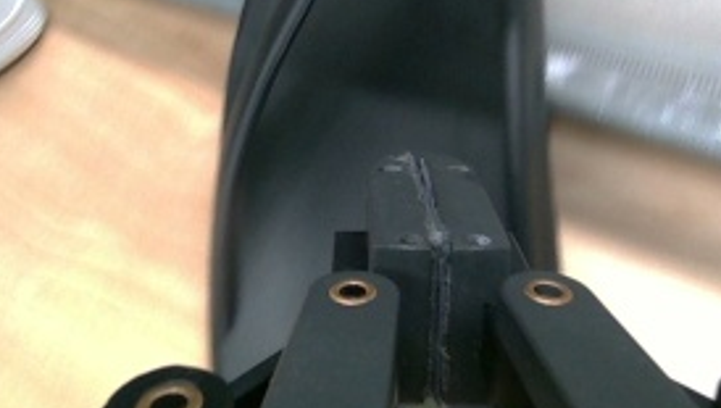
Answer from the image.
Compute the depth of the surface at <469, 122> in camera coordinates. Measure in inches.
7.4 in

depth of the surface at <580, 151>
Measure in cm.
18.9 cm

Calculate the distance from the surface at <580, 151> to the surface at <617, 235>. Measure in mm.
32 mm

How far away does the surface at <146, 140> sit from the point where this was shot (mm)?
237 mm

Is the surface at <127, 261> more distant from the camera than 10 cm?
yes

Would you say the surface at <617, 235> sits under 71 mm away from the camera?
no

